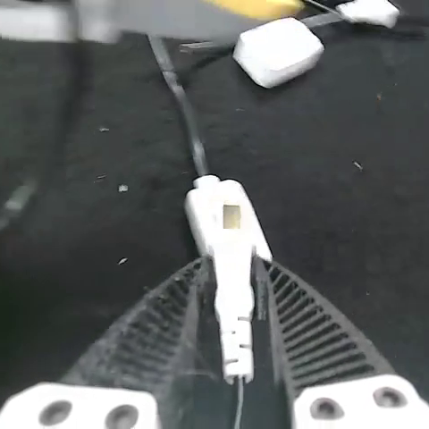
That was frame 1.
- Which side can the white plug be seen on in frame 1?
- Right.
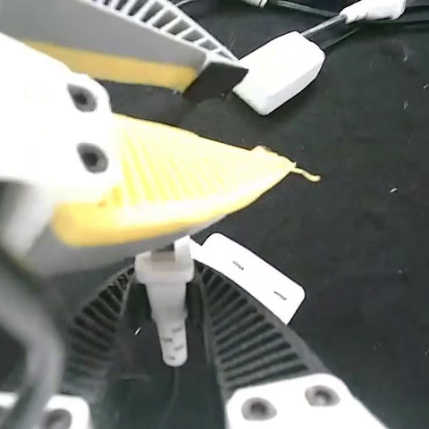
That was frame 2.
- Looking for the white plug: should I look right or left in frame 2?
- Right.
